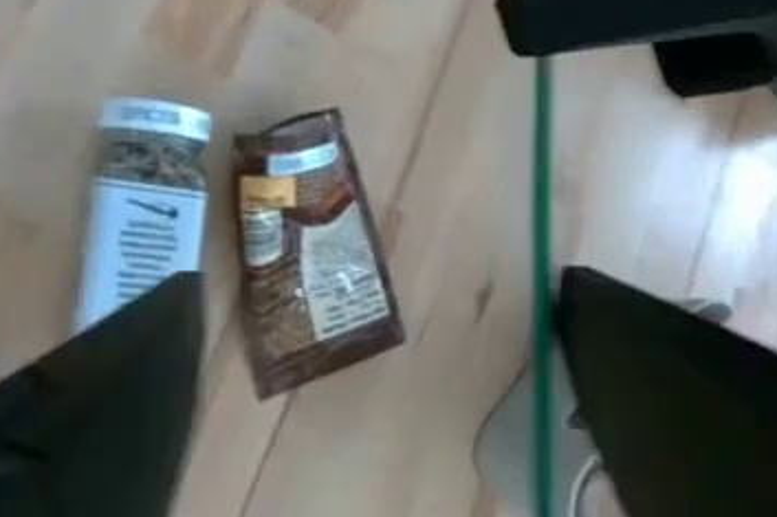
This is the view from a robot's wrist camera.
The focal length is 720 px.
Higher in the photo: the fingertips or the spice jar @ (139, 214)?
the spice jar @ (139, 214)
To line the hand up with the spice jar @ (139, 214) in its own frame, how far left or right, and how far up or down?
left by 82 millimetres, down by 49 millimetres
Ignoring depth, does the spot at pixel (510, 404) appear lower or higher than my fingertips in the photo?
lower
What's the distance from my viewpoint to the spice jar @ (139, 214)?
approx. 269 millimetres
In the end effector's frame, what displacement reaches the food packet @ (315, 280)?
left by 17 millimetres, down by 104 millimetres, forward by 204 millimetres
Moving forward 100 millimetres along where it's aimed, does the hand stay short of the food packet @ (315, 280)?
yes
